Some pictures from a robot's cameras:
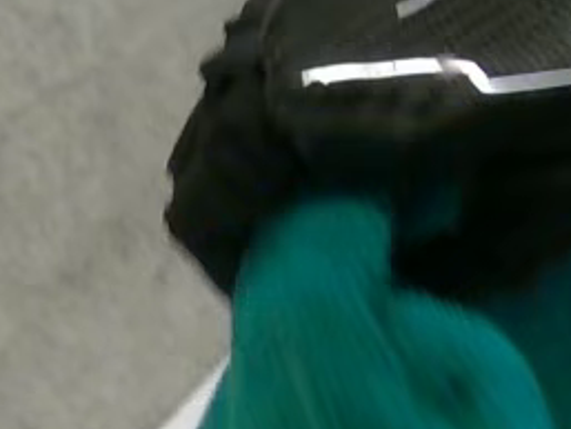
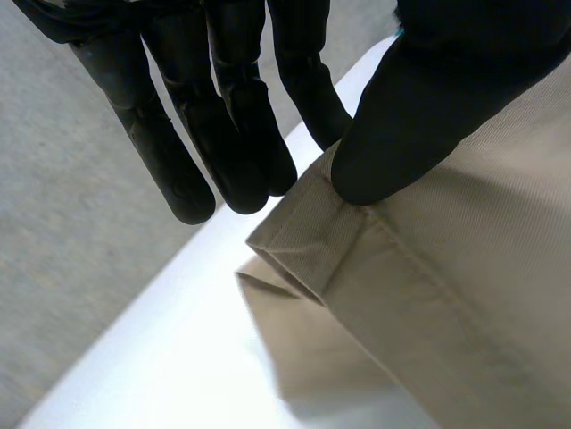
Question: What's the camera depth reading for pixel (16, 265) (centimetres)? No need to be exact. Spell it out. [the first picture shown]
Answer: Seventy centimetres

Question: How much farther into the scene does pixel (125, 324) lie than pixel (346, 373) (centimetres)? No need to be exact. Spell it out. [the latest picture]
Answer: Thirty-six centimetres

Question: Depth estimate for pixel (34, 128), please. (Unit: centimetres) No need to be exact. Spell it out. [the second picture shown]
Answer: Sixty centimetres

